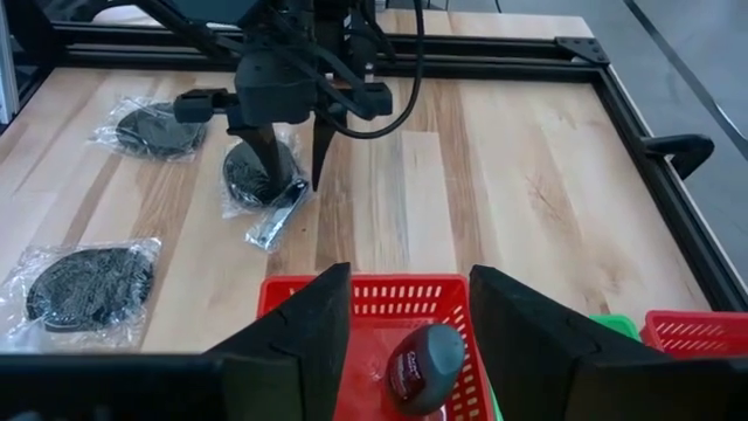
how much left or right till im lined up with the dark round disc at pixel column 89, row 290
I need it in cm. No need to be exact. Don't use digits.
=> Twenty-five centimetres to the left.
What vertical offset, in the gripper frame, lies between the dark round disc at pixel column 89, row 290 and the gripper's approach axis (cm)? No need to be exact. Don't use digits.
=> Twelve centimetres down.
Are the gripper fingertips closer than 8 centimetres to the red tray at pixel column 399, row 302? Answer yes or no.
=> No.
